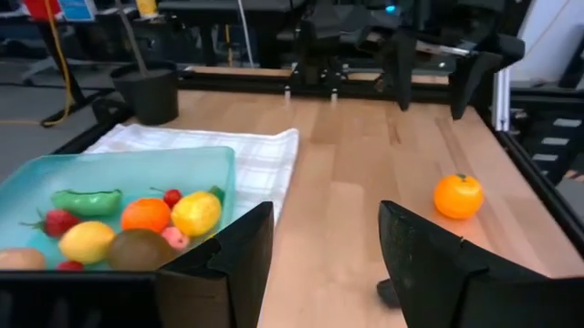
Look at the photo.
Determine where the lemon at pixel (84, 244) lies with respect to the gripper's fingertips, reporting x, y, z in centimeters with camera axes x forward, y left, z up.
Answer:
18.6, 22.3, -5.9
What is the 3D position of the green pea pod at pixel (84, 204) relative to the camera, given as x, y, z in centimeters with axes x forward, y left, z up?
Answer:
35.6, 25.6, -4.6
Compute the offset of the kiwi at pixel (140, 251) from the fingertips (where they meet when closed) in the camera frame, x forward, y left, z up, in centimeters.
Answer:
16.6, 15.5, -6.1
